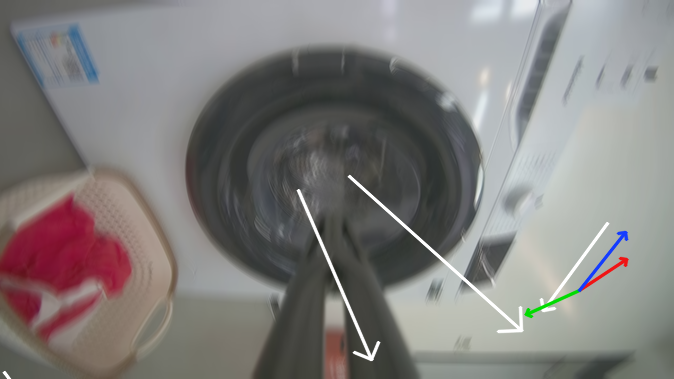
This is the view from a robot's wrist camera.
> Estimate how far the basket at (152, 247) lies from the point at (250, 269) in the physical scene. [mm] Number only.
191
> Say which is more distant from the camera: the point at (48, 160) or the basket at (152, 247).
basket at (152, 247)
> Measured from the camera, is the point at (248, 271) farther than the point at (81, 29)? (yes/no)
Yes.
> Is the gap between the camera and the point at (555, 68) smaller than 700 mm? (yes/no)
Yes.
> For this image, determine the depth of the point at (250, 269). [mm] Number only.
540
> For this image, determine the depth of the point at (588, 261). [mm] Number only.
657
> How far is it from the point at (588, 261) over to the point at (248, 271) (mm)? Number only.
878
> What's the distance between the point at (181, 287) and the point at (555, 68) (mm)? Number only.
849
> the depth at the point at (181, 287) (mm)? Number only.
633
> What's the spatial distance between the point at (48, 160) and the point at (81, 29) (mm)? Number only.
225
